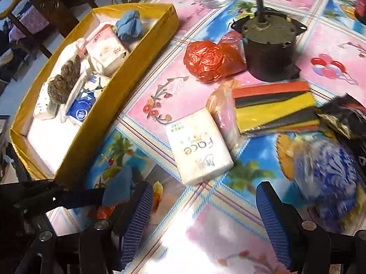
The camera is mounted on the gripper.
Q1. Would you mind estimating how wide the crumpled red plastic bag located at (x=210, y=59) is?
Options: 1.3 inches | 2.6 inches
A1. 2.6 inches

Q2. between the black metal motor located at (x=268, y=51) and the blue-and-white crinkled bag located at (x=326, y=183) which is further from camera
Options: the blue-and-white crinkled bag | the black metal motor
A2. the black metal motor

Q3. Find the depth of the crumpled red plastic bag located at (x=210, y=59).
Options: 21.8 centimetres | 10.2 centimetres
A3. 21.8 centimetres

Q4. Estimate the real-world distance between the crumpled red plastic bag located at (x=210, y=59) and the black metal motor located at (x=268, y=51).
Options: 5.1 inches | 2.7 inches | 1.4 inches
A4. 2.7 inches

